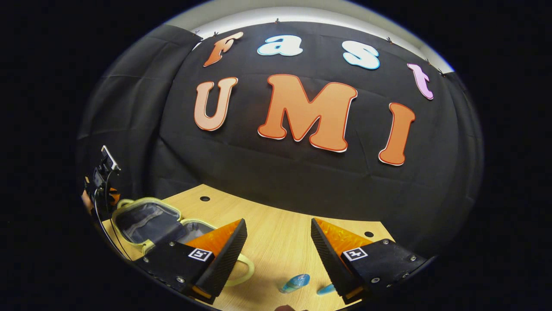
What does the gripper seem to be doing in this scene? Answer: It is held open over a tabletop with a few objects, perhaps about to pick something up, though the exact task isn't clear.
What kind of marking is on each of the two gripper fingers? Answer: Each finger has a small square black-and-white marker, like a printed tag.
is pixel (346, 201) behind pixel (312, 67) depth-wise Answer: Yep
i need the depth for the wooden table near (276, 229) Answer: 0.502 m
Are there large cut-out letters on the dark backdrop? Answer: Yes, there are.
